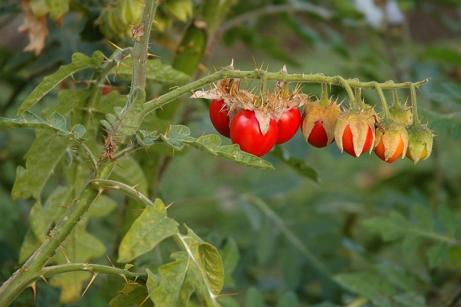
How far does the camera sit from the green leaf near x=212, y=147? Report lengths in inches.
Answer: 9.2 inches
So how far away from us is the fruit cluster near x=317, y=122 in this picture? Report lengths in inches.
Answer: 10.6 inches
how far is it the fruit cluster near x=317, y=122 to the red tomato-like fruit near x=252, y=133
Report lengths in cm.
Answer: 2.9 centimeters
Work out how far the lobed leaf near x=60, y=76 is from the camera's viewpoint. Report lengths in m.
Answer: 0.257 meters
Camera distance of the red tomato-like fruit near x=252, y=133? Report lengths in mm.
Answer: 254 millimeters
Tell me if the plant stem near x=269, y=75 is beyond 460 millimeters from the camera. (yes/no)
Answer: no
